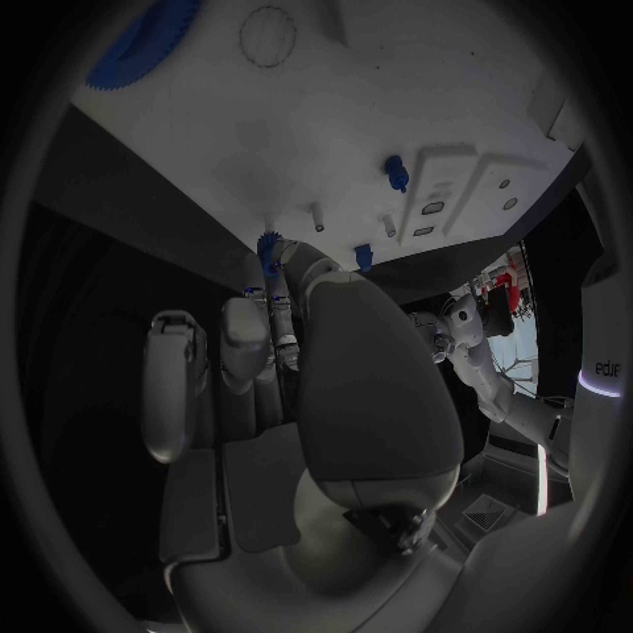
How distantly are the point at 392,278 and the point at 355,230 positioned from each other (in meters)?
0.21

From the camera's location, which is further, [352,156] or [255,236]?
[255,236]

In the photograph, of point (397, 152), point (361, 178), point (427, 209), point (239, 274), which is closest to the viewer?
point (397, 152)

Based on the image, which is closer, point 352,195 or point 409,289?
point 352,195

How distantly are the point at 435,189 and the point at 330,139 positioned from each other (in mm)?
102

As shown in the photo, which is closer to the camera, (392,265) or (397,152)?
(397,152)

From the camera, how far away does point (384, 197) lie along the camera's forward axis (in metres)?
0.14

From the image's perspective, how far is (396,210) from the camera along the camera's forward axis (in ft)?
0.50

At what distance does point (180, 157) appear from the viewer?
0.234 ft

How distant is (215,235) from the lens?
15.1 centimetres

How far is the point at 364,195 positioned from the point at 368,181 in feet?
0.05

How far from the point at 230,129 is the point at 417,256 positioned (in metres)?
0.30

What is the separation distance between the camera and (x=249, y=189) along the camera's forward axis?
110 mm

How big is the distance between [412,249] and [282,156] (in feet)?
0.71

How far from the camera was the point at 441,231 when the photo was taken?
186 millimetres

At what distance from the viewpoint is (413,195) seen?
12.7 centimetres

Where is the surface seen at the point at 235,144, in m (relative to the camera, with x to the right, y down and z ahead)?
(-0.044, -0.080, 0.078)

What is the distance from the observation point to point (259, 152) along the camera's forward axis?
0.09 m

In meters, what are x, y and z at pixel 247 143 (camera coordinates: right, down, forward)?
(-0.038, -0.080, 0.079)

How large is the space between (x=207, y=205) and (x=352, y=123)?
0.11 m

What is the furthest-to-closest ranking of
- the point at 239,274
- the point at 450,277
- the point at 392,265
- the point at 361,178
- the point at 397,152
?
1. the point at 450,277
2. the point at 392,265
3. the point at 239,274
4. the point at 361,178
5. the point at 397,152

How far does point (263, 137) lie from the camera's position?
0.260 feet

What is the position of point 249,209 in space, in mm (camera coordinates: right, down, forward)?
(-50, -69, 127)
